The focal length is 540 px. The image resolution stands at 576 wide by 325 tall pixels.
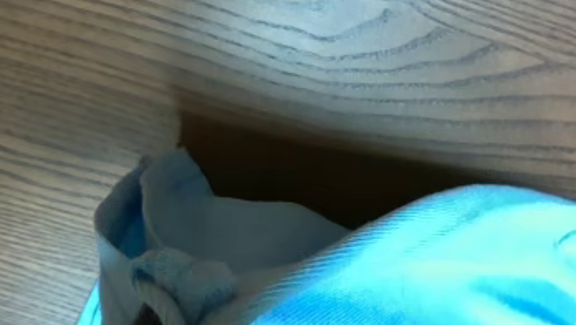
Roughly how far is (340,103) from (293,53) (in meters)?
0.038

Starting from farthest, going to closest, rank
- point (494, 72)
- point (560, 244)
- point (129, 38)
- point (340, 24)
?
point (560, 244), point (494, 72), point (340, 24), point (129, 38)

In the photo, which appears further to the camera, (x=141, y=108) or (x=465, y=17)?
(x=465, y=17)

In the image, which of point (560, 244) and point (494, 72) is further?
point (560, 244)

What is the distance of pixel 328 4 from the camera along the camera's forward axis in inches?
11.09

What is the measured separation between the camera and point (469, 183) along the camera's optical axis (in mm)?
330

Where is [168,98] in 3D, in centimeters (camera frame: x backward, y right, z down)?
(-27.8, -6.4, -3.4)

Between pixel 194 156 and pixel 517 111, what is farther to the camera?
pixel 517 111

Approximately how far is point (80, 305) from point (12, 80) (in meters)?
0.135

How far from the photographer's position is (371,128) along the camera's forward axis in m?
0.308

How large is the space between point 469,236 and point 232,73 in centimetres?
17.6

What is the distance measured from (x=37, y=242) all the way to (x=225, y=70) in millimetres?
143

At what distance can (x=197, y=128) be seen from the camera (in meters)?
0.287

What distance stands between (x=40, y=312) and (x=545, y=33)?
0.322m

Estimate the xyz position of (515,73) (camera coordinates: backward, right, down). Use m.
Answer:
(-0.316, 0.122, -0.049)

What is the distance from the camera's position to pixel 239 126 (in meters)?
0.291

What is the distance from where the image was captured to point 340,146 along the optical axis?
307 mm

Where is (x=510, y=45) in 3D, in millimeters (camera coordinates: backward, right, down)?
(-310, 118, -64)

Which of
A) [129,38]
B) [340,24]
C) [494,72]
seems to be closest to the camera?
[129,38]

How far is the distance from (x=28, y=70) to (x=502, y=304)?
0.321 meters

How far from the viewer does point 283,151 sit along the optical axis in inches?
11.84

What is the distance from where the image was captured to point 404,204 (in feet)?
1.067

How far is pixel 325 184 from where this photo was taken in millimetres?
312
